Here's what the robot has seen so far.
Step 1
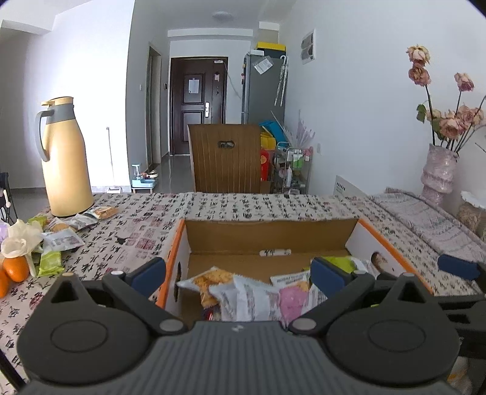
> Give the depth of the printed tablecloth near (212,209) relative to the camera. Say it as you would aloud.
Fifty-seven centimetres.
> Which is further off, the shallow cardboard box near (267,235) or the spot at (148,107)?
The spot at (148,107).
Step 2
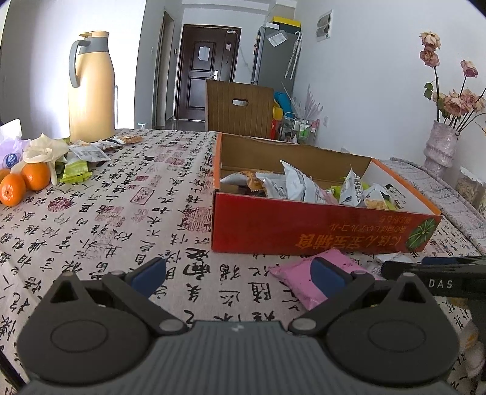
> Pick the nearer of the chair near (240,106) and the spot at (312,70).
The chair near (240,106).
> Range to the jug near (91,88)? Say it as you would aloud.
Forty-three centimetres.
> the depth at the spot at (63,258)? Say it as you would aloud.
Eighteen centimetres.
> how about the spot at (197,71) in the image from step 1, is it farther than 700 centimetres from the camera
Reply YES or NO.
NO.
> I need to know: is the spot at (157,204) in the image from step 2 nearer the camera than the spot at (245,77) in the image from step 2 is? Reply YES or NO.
YES.
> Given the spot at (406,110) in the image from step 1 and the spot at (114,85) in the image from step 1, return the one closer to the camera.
The spot at (406,110) in the image from step 1.
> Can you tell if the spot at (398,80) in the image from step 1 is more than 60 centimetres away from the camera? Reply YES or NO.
YES.
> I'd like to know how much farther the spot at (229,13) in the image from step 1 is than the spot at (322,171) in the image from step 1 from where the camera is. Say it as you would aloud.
Ninety-two centimetres.
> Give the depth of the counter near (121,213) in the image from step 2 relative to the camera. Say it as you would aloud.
Twenty-six centimetres.
